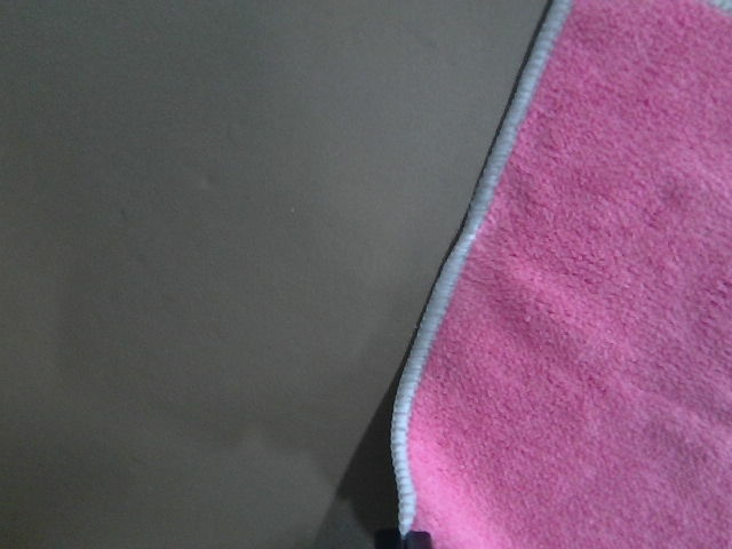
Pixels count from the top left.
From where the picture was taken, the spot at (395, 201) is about 19cm away.
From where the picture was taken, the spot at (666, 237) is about 19cm away.
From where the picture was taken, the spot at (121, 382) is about 18cm away.
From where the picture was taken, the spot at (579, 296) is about 19cm away.
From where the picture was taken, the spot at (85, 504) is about 18cm away.
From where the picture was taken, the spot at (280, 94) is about 18cm away.
